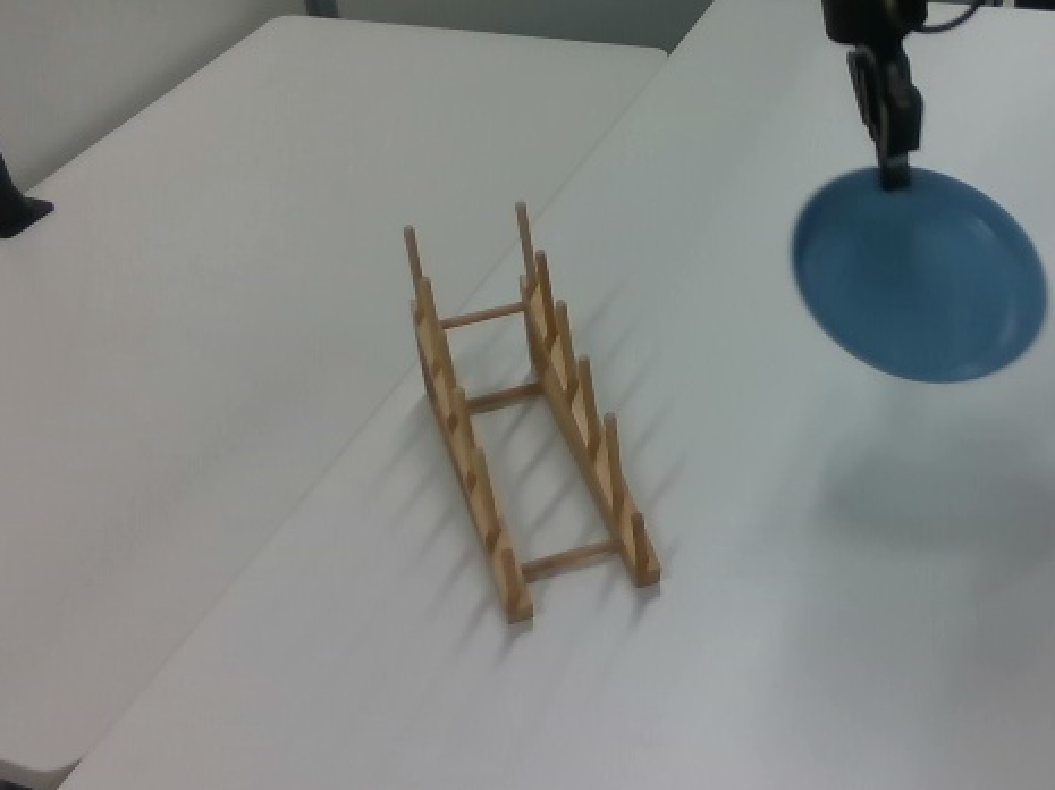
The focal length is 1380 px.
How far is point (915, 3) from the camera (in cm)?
98.3
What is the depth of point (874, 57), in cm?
100.1
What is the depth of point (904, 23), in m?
0.984
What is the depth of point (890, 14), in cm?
97.9
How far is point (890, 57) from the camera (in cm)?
99.4
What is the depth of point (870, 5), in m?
0.975
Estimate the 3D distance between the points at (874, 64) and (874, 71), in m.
0.006
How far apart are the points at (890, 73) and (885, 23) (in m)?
0.037
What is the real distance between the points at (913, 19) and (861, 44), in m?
0.040
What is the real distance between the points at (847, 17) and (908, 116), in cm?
8.4
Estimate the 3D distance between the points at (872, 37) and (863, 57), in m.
0.053
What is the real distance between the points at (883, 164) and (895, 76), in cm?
8.7
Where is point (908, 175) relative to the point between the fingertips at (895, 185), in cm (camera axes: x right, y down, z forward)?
0.8, -0.5, -1.3
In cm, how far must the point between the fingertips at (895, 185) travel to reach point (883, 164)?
2.7
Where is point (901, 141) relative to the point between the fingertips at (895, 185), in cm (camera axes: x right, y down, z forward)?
-0.5, -2.5, -5.5
